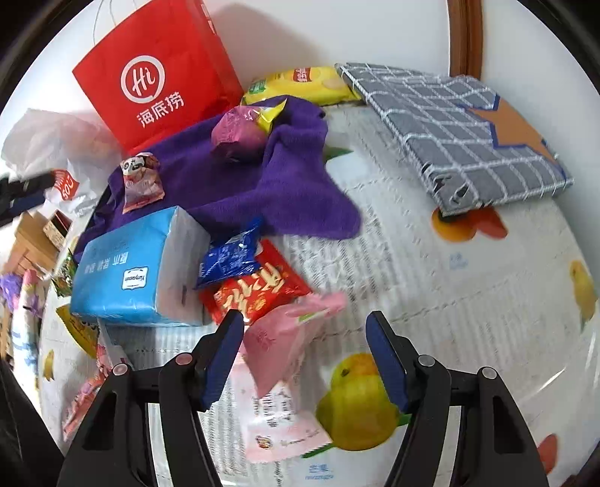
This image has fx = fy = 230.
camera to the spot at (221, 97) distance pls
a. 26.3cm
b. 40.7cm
a
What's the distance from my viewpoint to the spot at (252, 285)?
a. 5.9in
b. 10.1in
a
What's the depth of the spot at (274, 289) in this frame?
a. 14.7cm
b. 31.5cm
a
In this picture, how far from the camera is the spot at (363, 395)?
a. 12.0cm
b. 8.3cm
a
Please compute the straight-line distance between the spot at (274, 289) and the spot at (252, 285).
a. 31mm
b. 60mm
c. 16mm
c
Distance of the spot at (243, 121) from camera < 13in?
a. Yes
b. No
a
